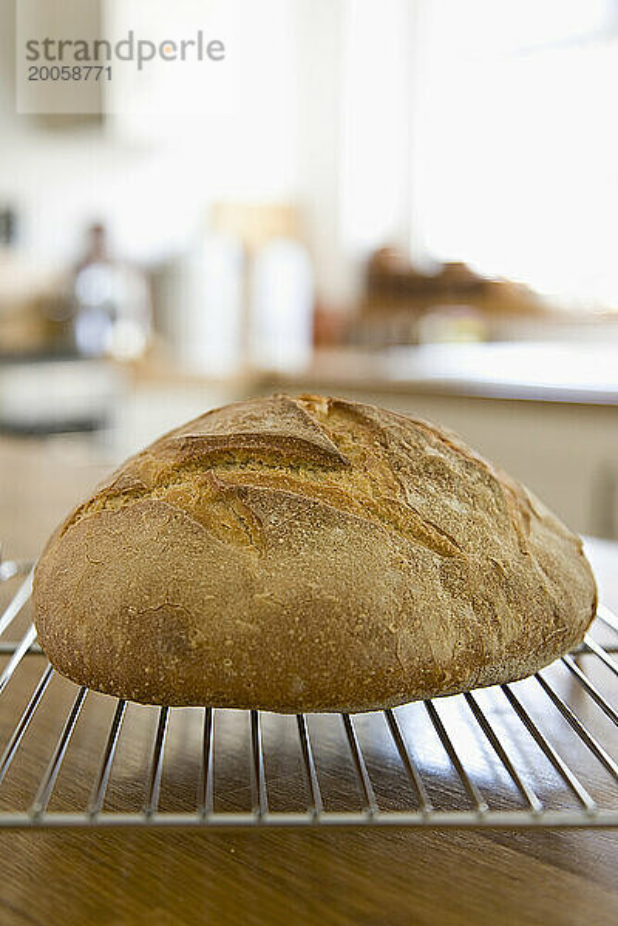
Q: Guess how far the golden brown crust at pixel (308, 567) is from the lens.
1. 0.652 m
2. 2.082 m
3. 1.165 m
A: 1. 0.652 m
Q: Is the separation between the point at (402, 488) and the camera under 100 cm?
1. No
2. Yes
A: 2. Yes
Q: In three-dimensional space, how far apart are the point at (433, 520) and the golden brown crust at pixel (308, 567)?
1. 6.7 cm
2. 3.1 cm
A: 1. 6.7 cm
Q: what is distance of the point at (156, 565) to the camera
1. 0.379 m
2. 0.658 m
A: 2. 0.658 m
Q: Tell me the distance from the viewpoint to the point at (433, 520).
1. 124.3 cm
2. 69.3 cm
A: 2. 69.3 cm
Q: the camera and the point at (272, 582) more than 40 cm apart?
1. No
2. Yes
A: 2. Yes
